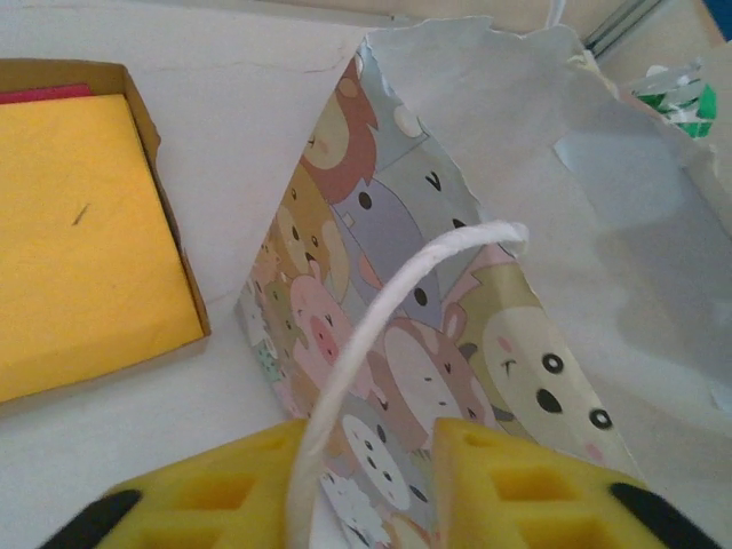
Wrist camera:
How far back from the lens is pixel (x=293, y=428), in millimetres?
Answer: 85
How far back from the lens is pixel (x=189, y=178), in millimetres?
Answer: 365
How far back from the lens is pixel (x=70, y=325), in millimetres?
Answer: 280
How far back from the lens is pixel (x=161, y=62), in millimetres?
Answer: 390
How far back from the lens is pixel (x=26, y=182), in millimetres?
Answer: 294
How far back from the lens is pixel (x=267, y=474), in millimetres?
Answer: 68
